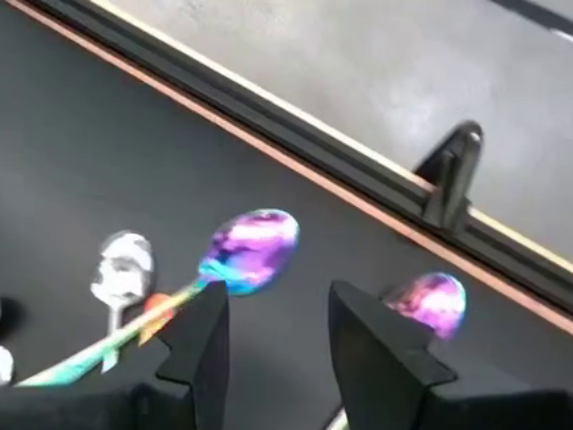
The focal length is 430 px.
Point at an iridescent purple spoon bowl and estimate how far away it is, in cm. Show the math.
Position in the image: (255, 240)
Endpoints: (215, 233), (283, 267)
Size in pixels = sqrt((283 - 215)^2 + (267 - 233)^2) = 76 px
Actual size ≈ 4.7 cm
Distance = focal length * actual size / size in pixels = 430 * 4.7 / 76 = 26.6 cm
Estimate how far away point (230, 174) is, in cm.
29.8
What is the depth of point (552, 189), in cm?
121.0
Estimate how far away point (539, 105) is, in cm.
127.7
